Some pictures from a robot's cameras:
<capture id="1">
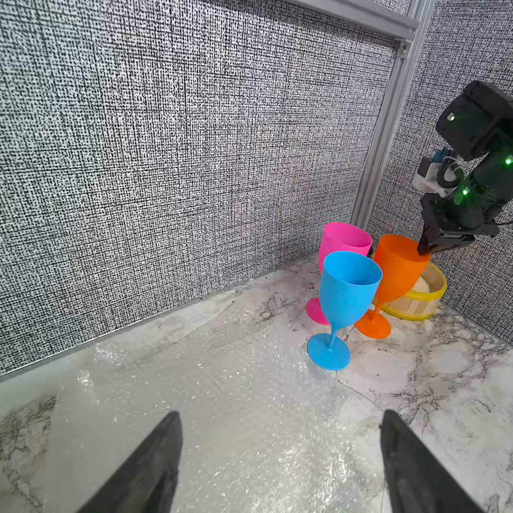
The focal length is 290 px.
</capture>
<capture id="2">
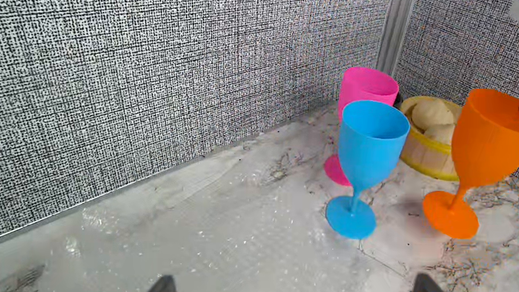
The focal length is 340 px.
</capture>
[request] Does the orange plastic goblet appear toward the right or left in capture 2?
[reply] Right.
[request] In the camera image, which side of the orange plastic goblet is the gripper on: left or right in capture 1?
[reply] Left.
